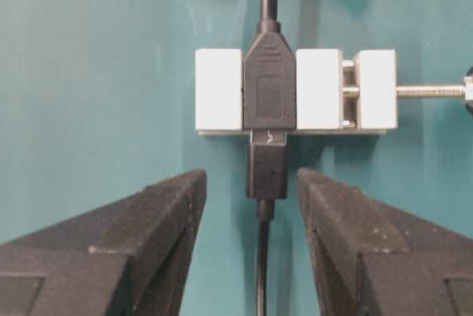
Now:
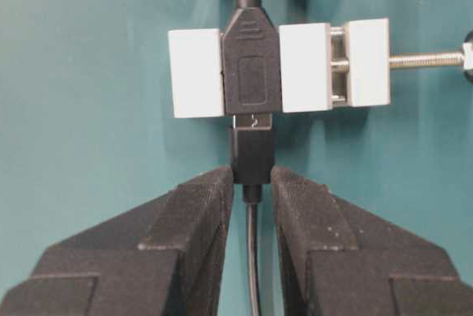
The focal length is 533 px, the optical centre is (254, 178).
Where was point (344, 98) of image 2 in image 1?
[354, 123]
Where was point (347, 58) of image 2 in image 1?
[357, 85]
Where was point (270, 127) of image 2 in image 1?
[284, 144]
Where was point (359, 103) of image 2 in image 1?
[368, 126]
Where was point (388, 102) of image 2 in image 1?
[395, 126]
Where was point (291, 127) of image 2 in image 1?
[303, 151]
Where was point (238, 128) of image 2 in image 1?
[254, 143]
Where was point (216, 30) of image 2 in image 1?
[239, 51]
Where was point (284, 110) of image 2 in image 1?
[298, 127]
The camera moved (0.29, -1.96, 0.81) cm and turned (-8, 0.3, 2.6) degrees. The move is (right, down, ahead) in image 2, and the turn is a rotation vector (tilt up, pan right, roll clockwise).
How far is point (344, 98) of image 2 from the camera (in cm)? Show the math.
Match in image 1: (354, 123)
Lens distortion: small
Without the rotation = (354, 123) rotated by (8, -0.3, -2.6) degrees = (349, 42)
Shift in y = 42 - 98 = -56 px
Pixels from centre = 42 - 178 = -136 px
Depth = (focal length * move down - pixels from centre * move ahead) / shift = (533 * (-1.96) - (-136) * 0.81) / (-56) = (-1044.68 - (-110.16)) / (-56) = -934.52 / (-56) = 16.7 cm
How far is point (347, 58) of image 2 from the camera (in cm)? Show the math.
Match in image 1: (357, 85)
Lens distortion: small
Without the rotation = (357, 85) rotated by (8, -0.3, -2.6) degrees = (352, 1)
Shift in y = 1 - 58 = -57 px
Pixels from centre = 1 - 178 = -177 px
Depth = (focal length * move down - pixels from centre * move ahead) / shift = (533 * (-1.96) - (-177) * 0.81) / (-57) = (-1044.68 - (-143.37)) / (-57) = -901.31 / (-57) = 15.8 cm
